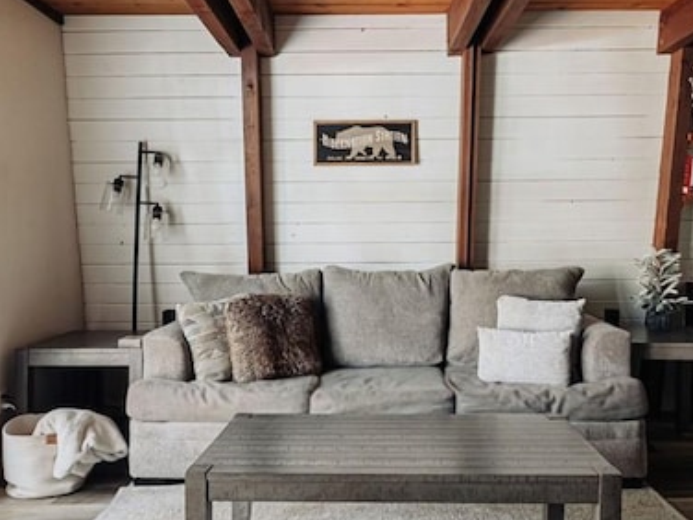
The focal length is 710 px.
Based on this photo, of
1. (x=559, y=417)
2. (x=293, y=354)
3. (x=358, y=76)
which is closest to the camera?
(x=559, y=417)

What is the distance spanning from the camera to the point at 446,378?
10.9 ft

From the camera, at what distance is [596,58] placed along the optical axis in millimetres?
3861

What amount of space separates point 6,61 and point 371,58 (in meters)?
1.80

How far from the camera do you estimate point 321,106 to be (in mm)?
4047

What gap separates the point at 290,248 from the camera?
13.7ft

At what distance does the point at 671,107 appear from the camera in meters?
3.78

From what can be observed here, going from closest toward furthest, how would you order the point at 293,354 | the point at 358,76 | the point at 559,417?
the point at 559,417 → the point at 293,354 → the point at 358,76

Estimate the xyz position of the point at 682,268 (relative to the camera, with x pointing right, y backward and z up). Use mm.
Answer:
(1998, -4056, -50)

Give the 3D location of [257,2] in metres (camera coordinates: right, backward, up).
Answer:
(-0.40, -3.32, 1.18)

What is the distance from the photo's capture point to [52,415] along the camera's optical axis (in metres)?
3.25

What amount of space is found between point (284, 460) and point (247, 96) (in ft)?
7.81

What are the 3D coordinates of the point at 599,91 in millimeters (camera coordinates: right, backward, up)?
(1425, -3874, 948)

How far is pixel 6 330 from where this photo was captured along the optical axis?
3.49 m

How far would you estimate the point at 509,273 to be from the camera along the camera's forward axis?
12.2 feet

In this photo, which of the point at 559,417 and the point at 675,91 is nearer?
the point at 559,417

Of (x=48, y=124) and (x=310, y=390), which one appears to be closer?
(x=310, y=390)

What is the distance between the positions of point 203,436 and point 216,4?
1.91 m

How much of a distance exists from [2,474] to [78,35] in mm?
2294

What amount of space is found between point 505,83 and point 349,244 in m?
1.27

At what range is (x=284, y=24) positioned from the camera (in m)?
3.98

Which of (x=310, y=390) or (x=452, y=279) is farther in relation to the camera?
(x=452, y=279)

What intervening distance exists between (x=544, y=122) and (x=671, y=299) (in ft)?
3.98
